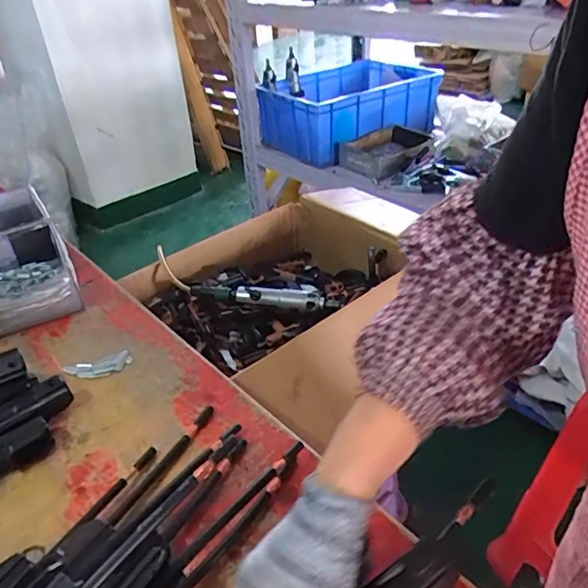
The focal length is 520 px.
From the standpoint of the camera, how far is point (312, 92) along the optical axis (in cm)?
190.7

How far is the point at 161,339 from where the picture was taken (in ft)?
2.164

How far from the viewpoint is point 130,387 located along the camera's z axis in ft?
1.942

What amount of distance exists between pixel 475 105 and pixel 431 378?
1597 mm

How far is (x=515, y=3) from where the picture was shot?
1228mm

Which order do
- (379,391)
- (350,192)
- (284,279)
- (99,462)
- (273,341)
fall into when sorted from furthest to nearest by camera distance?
(350,192) → (284,279) → (273,341) → (99,462) → (379,391)

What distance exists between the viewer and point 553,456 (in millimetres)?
951

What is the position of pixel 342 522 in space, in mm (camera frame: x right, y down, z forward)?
(28, 133, 303)

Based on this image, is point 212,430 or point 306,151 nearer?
point 212,430

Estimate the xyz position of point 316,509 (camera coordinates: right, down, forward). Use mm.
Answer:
(14, 128, 309)

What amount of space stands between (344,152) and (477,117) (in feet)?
1.504

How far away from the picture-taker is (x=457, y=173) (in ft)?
4.759

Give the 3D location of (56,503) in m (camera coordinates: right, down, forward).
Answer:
(-0.219, 0.194, 0.480)

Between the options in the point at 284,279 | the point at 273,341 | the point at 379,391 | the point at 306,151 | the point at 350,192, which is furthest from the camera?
the point at 306,151

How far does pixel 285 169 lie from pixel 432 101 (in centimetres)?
57.4

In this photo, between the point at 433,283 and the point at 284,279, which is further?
the point at 284,279

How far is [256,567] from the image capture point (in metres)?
0.317

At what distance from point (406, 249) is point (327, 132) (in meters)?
1.282

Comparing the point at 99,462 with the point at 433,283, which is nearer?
the point at 433,283

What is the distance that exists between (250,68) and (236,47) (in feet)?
0.264

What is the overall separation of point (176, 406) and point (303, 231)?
0.653 m

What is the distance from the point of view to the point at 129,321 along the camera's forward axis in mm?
700

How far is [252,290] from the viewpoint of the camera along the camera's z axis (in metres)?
0.906
